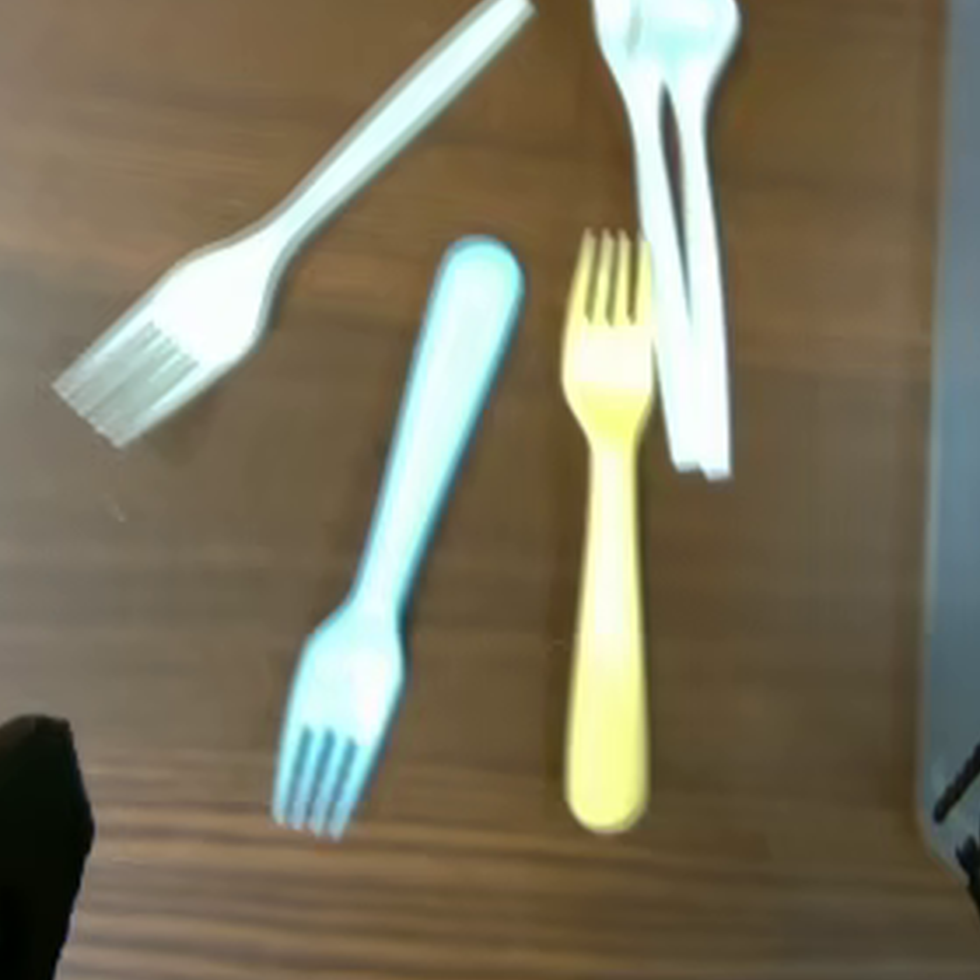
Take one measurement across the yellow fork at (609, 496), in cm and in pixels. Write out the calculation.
Actual span ≈ 16.2 cm
Opposite edges: (609, 236), (609, 831)
Span in pixels = 831 - 236 = 595 px
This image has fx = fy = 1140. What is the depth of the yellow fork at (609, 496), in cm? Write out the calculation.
Distance = focal length × actual span / span in pixels = 1140 × 16.2 / 595 = 31.0 cm
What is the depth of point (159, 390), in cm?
29.5
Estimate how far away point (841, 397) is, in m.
0.332
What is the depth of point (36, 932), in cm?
8.7
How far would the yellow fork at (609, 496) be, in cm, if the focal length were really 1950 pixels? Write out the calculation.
Distance = focal length × actual span / span in pixels = 1950 × 16.2 / 595 = 53.1 cm
